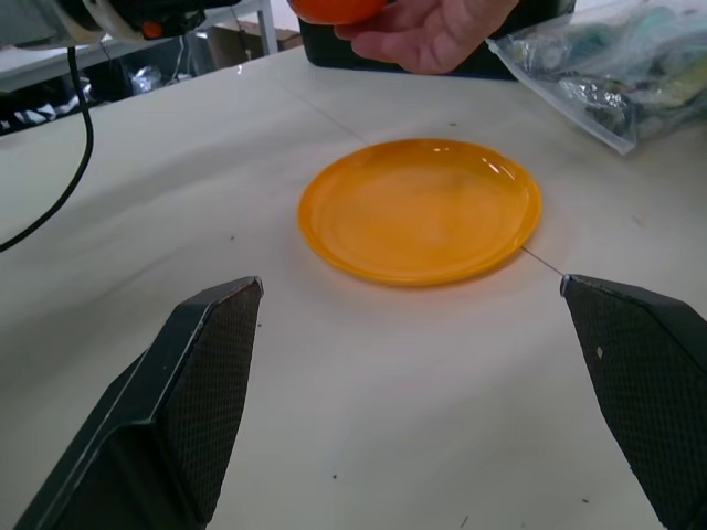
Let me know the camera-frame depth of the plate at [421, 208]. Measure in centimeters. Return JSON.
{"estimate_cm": 38.3}

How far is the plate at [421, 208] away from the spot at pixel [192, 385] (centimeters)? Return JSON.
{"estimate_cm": 33.7}

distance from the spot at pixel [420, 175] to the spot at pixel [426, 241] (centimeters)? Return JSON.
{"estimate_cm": 10.2}

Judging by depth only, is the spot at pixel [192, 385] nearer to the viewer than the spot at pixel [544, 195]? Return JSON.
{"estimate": true}

